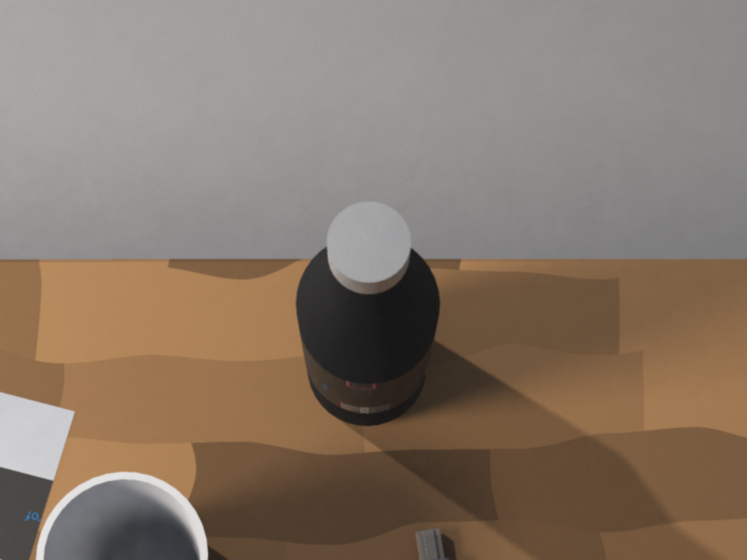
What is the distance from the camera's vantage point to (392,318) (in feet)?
1.946

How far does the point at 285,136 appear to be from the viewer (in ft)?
4.952

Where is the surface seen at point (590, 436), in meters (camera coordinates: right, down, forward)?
(0.108, 0.078, 0.756)

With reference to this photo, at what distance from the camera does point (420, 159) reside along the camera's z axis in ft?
4.936

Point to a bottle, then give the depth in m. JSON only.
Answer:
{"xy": [367, 316], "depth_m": 0.585}

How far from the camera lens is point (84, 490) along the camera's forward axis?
0.643 meters

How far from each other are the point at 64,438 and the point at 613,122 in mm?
889

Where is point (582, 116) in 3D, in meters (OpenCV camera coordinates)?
(0.209, -0.164, 1.517)

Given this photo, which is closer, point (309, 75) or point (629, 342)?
point (629, 342)

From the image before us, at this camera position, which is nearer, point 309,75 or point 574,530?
point 574,530

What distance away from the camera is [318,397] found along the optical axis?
0.746 metres

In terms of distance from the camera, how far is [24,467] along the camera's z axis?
75.0 cm

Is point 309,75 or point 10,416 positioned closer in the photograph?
point 10,416

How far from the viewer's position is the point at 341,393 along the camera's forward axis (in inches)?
26.76

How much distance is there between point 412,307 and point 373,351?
0.025 meters

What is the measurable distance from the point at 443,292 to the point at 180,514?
18.5 cm

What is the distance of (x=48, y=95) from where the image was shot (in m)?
1.518

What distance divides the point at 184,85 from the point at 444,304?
0.810m
